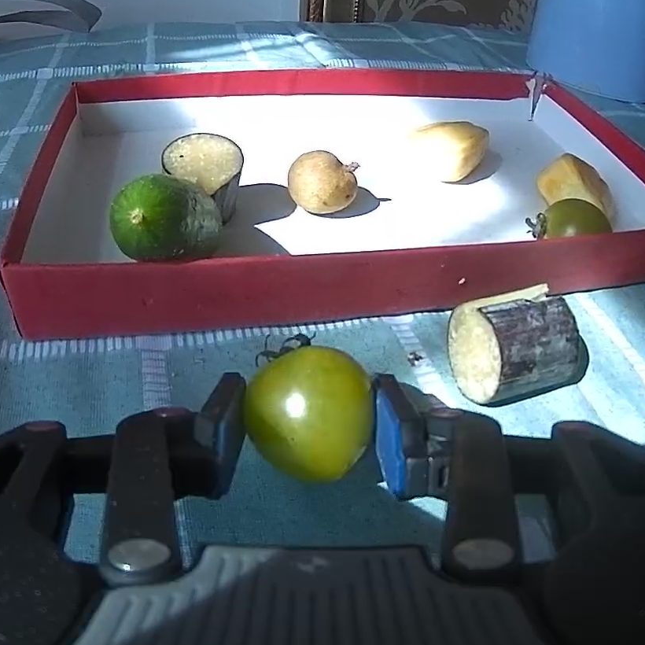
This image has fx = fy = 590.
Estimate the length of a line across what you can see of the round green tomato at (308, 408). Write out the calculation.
Physical size ≈ 3.4 cm
Edge pixels: (308, 345), (308, 482)
Size in pixels = 482 − 345 = 137 px
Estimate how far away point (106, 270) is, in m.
0.18
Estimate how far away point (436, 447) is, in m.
0.10
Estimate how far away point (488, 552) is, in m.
0.06
